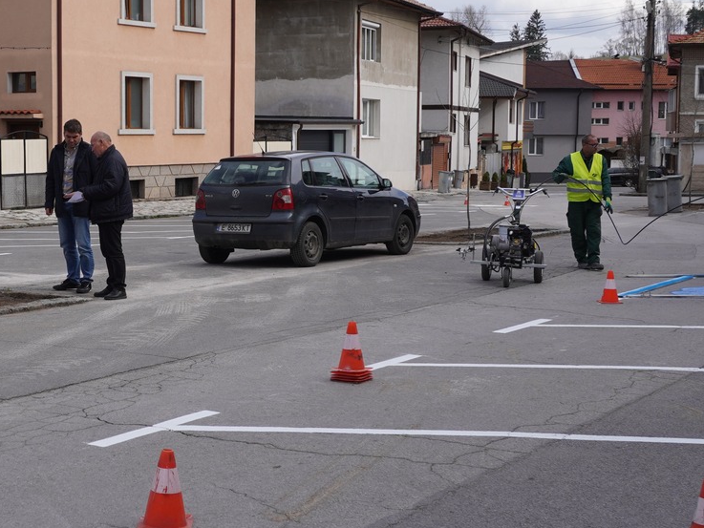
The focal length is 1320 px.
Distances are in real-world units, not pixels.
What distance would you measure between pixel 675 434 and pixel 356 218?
1160 centimetres

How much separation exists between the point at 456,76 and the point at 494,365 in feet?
168

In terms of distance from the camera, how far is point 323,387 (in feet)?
30.5

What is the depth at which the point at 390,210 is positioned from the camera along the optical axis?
20.1 metres

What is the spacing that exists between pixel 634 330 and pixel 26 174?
68.0 ft

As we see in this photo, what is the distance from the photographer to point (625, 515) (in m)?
6.26

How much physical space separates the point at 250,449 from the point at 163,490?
66.1 inches

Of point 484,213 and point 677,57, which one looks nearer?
point 484,213

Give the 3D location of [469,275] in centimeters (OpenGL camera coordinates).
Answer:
(147, -15, -1751)

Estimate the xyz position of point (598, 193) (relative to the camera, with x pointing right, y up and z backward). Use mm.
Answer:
(3085, 904, -17607)

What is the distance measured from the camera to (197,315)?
514 inches

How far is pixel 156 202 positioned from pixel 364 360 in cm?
2452

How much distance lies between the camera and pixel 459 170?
204ft

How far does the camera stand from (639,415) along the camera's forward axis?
8547 millimetres

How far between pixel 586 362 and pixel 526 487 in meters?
4.07

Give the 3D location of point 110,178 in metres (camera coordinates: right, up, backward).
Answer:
(-2.57, 0.92, -13.90)

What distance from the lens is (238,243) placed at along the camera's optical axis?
59.5 feet

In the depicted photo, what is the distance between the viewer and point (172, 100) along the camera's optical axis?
35.7 m

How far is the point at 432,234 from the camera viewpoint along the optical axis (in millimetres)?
24316
